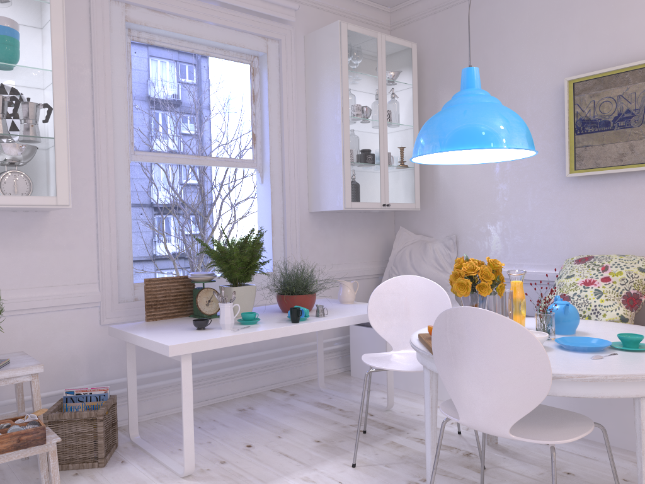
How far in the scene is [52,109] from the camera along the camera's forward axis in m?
2.66

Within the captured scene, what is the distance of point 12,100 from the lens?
101 inches

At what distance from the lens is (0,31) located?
2.52 meters

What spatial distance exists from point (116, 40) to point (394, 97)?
6.52ft

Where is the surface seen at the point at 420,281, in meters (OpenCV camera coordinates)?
(0.52, 0.21, 2.98)

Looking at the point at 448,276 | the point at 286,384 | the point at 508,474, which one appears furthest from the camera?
the point at 448,276

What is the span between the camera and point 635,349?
2.00 metres

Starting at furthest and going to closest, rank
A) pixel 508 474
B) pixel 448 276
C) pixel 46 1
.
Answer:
pixel 448 276, pixel 46 1, pixel 508 474

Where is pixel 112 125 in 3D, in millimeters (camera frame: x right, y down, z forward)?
(-1219, -678, 3242)

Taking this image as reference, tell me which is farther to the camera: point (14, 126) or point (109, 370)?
point (109, 370)

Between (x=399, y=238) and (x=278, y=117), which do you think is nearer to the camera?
(x=278, y=117)

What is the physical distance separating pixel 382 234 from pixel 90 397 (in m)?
2.65

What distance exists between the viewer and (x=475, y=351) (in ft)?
5.75

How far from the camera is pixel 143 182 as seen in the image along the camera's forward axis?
6808mm

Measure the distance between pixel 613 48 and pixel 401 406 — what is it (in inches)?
99.7

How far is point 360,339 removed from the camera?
4.09 meters

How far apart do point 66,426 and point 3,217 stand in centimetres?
112

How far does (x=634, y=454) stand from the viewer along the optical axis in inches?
104

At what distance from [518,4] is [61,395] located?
3809 millimetres

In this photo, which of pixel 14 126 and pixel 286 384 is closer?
pixel 14 126

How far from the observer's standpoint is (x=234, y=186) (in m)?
5.38

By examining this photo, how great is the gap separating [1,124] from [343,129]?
2108mm

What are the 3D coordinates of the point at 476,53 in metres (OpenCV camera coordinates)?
(1.14, -1.39, 4.12)
